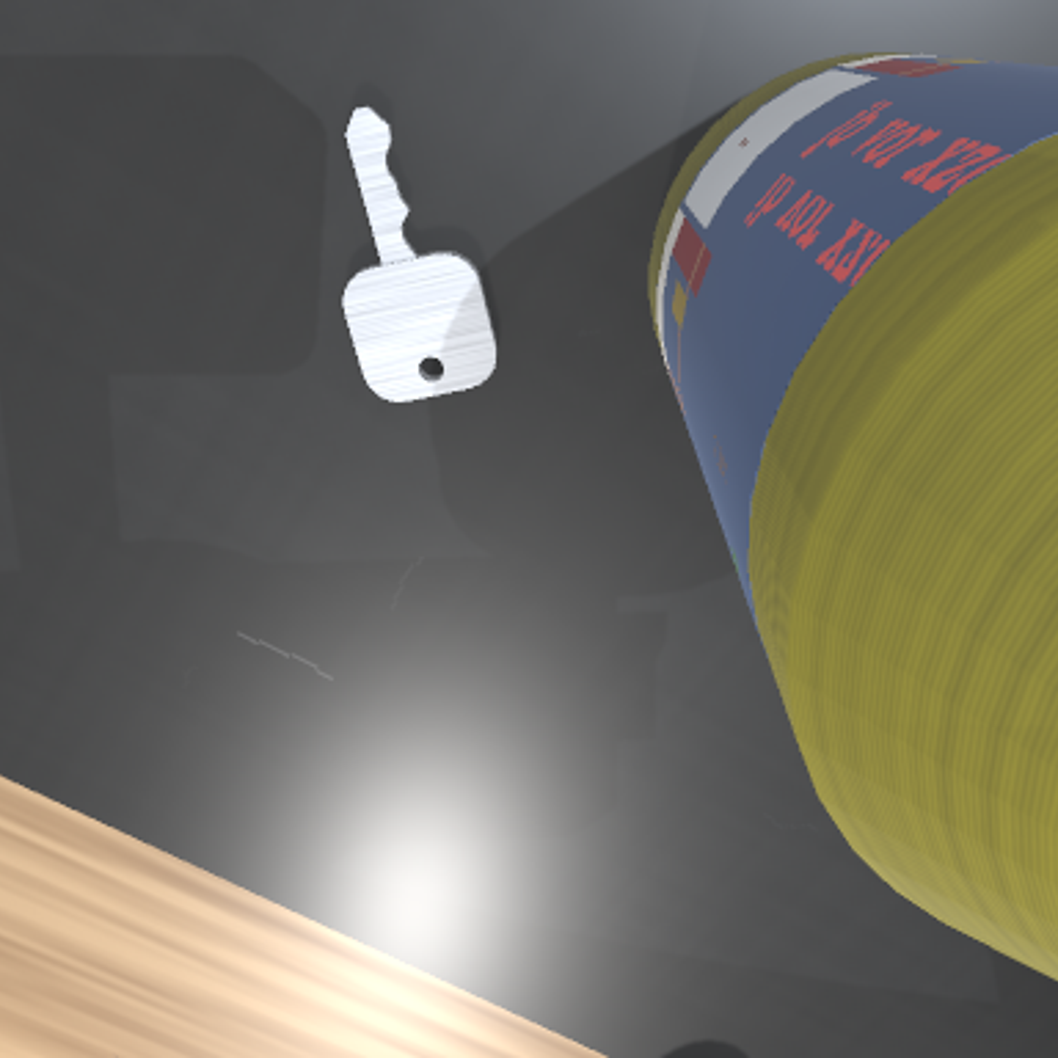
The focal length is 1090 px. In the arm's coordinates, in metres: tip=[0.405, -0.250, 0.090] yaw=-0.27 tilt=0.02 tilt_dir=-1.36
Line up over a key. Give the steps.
Key: pixel (411, 290)
Going straight down, the gripper lands at: (566, 498)
Error right in the image ~ -0.023 m
Error up in the image ~ 0.036 m
Image right, in the arm's axes = (cos(yaw), sin(yaw)) = (cos(-0.27), sin(-0.27)) = (0.964, -0.267)
Image up, in the arm's axes = (-sin(yaw), cos(yaw)) = (0.267, 0.964)
Move = error right * image right + error up * image up = -0.023 * (0.964, -0.267) + 0.036 * (0.267, 0.964) = (-0.013, 0.041) m
New position = tip + move = (0.405, -0.250) + (-0.013, 0.041) = (0.392, -0.209) m
Length of the move = sqrt((-0.013)**2 + 0.041**2) = 0.043 m
Lined up already (within 0.02 m)? 0.043 >= 0.02, so no
